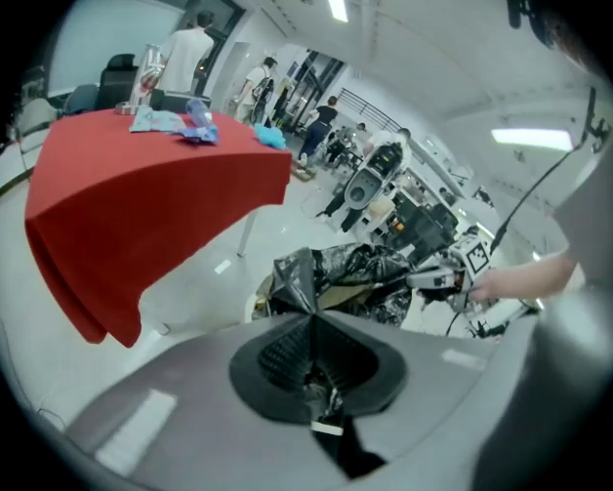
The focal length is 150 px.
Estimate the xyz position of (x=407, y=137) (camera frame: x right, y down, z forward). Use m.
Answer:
(1.182, -1.262, 1.264)

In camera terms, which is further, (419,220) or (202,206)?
(419,220)

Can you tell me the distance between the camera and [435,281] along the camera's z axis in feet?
0.80

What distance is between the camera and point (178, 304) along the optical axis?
2.089 ft

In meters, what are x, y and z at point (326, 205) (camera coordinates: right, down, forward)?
(0.345, -0.693, 2.468)

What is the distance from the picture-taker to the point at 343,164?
3.89m

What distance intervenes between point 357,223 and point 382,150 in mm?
1616

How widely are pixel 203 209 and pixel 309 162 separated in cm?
335.3

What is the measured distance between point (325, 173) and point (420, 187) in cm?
228.0

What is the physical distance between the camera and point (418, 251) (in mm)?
1345

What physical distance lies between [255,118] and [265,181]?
250.4 cm

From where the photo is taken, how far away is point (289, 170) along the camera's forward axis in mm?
678

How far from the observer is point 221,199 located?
378 mm

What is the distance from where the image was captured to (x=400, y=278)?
29.0 centimetres

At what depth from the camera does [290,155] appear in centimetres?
60.3

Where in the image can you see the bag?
[362,273]

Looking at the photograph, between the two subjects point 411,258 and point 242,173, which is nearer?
point 242,173

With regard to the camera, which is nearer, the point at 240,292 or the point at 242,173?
the point at 242,173
